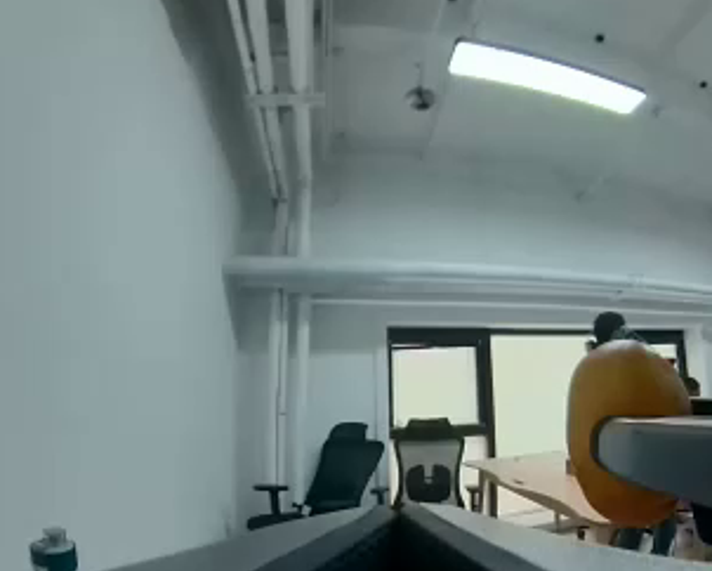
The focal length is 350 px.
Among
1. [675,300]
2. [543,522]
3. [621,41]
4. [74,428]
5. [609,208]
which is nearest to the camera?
[74,428]

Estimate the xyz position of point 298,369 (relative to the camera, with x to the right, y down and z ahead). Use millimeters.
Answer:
(-414, 585, 2463)

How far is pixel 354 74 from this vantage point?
7.985 ft

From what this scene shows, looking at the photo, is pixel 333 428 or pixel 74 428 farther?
pixel 333 428

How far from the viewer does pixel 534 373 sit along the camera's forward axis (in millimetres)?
2982

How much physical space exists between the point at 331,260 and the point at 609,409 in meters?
2.257

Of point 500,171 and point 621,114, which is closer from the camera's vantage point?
point 621,114

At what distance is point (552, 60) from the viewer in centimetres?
160.8

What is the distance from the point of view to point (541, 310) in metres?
3.056

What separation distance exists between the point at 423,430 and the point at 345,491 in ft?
2.563

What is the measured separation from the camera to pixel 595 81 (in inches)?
64.83

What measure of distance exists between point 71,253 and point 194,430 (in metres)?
1.211

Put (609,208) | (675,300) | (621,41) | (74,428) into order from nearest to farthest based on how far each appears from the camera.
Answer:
(74,428) < (621,41) < (675,300) < (609,208)

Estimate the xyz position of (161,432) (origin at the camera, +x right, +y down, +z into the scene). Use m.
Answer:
(-0.880, 0.634, 1.426)

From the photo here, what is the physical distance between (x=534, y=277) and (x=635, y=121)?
1750mm

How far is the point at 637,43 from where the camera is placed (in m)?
1.823

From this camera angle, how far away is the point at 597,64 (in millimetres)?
1998

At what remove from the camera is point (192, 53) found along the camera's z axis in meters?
1.617

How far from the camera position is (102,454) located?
100.4 centimetres

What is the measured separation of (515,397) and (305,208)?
239.7 cm

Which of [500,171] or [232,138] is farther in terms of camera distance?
[500,171]

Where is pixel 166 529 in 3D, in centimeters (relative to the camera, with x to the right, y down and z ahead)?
(-89.1, 107.1, 131.6)

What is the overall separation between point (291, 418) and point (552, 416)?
2.357m
